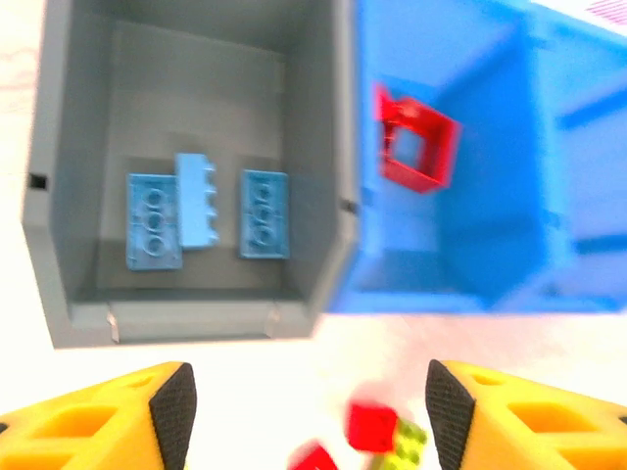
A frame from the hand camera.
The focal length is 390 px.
Depth estimate for the grey bin seen at (59,196), please. Answer in m. Number only. -> 0.172
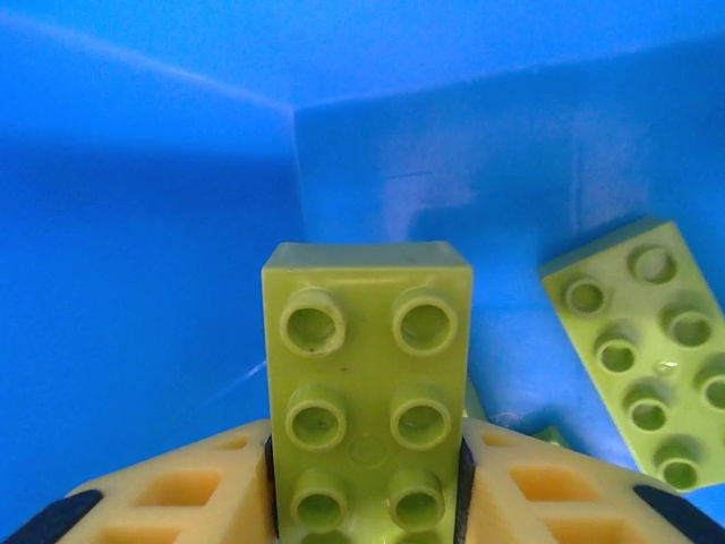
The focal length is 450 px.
Depth estimate for the surface at (223,489), please. Answer in m. Number only. -> 0.063
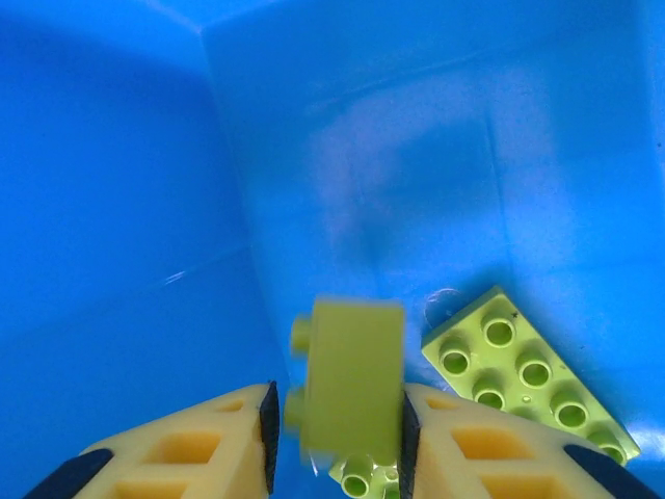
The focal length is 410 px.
Depth estimate for the surface at (133,292), please. Answer in m. Number only. -> 0.095
